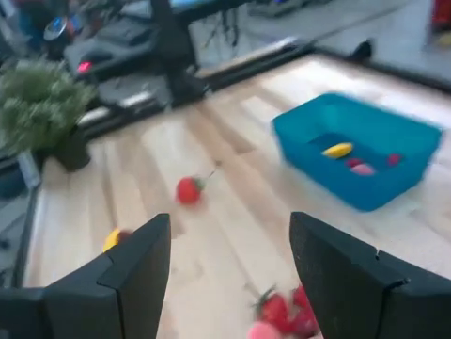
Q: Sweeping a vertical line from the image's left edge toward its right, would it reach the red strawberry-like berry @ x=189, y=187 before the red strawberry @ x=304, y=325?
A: yes
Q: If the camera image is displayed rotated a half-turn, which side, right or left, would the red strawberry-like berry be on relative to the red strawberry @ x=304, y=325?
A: right
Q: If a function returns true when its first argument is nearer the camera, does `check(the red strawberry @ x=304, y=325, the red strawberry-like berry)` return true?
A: yes
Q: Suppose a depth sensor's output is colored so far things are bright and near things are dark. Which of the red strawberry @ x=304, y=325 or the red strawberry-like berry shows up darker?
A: the red strawberry
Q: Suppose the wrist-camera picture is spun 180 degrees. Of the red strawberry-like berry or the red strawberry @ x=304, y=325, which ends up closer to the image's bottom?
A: the red strawberry-like berry
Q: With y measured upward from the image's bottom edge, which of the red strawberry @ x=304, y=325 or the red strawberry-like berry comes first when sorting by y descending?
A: the red strawberry-like berry
